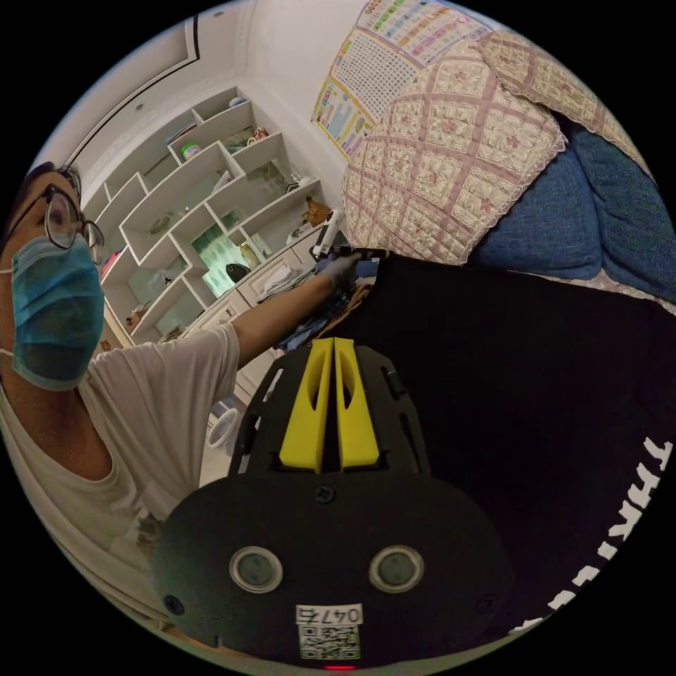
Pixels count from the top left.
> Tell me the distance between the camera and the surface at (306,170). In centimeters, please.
134.1 cm
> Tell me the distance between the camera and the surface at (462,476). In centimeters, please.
16.4 cm
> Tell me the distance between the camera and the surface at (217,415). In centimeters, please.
171.3 cm
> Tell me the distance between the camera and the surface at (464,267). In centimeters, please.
46.6 cm
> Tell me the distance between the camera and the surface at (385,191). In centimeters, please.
59.2 cm
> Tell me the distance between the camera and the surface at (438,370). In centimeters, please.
30.8 cm
